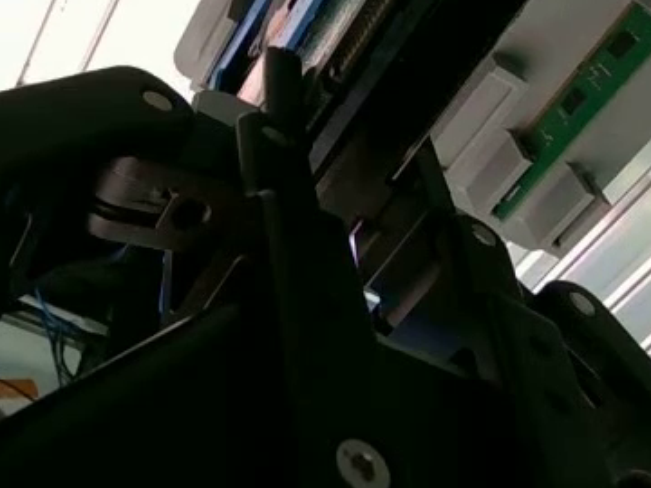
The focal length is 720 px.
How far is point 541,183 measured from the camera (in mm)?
338

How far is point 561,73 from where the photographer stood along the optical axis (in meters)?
0.31

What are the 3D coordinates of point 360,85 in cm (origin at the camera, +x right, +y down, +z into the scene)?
(0.6, -2.9, 13.1)

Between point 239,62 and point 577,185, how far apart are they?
6.84 inches

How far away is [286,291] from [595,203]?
272mm

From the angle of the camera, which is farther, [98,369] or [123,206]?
[123,206]

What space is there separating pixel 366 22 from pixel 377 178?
0.097 feet

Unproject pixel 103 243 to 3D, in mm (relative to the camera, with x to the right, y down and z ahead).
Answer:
(-33, 0, 107)

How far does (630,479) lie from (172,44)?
25.4cm

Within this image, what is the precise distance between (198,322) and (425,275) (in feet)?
0.17

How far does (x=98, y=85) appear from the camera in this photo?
0.342ft

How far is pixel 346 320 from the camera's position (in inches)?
3.36

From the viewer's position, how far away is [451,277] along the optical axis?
11.9 cm

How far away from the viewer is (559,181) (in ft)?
1.10

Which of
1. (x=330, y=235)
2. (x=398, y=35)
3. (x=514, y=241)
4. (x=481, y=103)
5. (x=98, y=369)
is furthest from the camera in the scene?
(x=514, y=241)

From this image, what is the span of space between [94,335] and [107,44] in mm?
1009

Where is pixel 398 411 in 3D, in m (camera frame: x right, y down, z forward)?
(0.008, 0.017, 0.078)

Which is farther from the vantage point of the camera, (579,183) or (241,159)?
(579,183)

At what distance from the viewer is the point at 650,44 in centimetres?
27.6

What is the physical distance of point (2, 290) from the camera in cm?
7.1

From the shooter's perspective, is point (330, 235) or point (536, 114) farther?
point (536, 114)

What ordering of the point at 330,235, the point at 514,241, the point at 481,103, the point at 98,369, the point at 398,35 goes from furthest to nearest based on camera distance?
the point at 514,241 > the point at 481,103 > the point at 398,35 > the point at 330,235 > the point at 98,369

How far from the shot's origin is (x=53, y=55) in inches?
11.97
